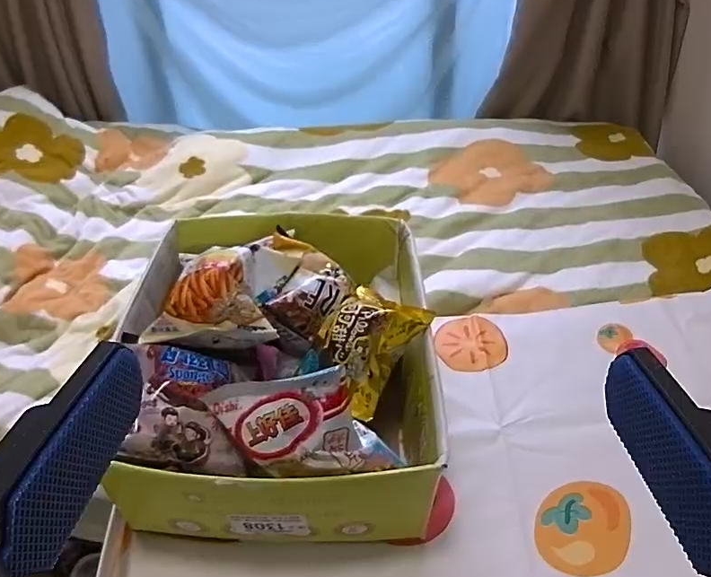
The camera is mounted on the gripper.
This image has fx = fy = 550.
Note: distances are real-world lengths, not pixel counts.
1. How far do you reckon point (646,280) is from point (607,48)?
0.91 m
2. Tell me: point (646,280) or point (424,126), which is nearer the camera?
Point (646,280)
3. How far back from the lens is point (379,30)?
1.58 m
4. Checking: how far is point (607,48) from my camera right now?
1.49 m
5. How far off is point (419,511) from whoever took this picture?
0.38 m
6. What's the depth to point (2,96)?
1.37 m
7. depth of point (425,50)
1.61 m
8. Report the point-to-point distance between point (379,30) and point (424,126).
0.35 m
